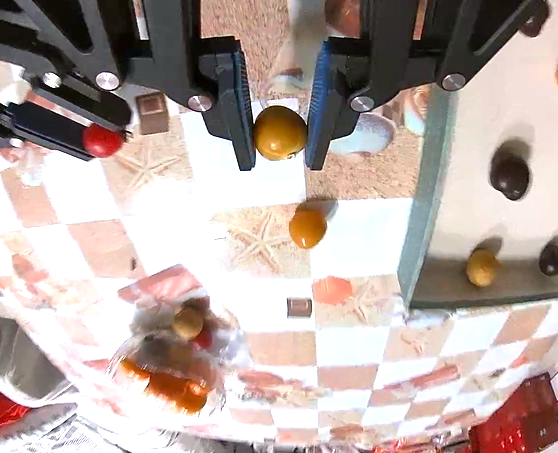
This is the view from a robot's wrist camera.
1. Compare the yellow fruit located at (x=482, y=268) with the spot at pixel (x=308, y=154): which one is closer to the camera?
I'd say the spot at pixel (x=308, y=154).
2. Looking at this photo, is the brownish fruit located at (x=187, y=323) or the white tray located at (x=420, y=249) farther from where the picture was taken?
The brownish fruit is further away.
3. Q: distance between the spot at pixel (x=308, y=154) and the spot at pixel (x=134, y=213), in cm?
I get 14 cm.
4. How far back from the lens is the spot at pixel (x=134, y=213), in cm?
20 cm.
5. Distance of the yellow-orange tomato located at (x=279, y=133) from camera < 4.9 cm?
no
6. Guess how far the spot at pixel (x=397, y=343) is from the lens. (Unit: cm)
About 26 cm.
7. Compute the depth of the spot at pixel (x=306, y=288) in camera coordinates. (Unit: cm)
I'd estimate 22 cm.
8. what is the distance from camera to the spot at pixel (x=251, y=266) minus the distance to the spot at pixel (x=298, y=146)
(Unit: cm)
The gap is 10 cm.
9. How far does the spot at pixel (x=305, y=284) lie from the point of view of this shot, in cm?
It's 22 cm away.
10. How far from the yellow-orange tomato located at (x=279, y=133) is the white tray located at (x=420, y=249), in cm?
Somewhere around 10 cm.
